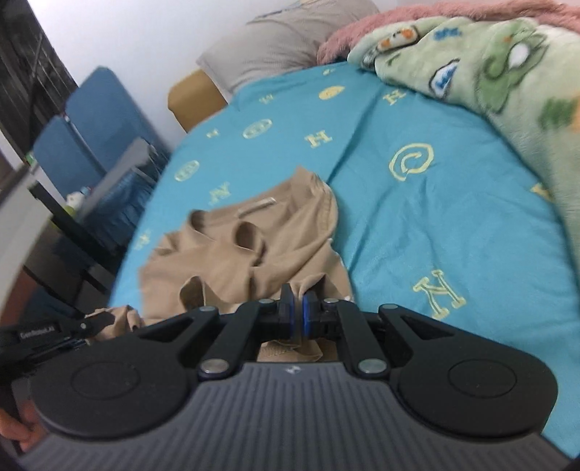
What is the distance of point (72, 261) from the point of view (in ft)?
3.404

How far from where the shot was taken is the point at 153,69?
0.935 metres

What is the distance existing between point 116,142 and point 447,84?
4.518ft

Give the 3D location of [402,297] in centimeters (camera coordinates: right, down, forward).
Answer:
(9.5, 6.3, 21.8)

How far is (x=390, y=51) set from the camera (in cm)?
47.3

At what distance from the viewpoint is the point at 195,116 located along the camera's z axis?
96.6 centimetres

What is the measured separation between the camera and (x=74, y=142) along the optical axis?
102.7 cm

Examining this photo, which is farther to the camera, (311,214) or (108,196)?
(108,196)

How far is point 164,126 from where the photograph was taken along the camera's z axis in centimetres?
113.6

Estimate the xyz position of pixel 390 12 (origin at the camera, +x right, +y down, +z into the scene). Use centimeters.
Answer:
(24.3, -54.4, 49.1)

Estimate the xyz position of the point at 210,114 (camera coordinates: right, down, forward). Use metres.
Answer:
(-0.329, -0.437, 0.956)

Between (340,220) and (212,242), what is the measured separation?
16.0 centimetres

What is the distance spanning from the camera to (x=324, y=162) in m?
0.397

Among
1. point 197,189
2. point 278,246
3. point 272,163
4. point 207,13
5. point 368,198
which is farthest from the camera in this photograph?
point 207,13

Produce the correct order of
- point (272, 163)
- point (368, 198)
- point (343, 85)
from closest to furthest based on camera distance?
point (368, 198)
point (272, 163)
point (343, 85)

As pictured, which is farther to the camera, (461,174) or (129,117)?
(129,117)

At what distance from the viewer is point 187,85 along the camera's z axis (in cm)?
92.1

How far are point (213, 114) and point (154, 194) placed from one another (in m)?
0.447

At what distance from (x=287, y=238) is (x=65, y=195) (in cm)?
159.0

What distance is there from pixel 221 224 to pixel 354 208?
0.181 m

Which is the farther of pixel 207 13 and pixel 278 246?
pixel 207 13

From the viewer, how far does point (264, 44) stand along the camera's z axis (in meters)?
0.769

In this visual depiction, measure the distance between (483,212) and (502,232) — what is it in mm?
34
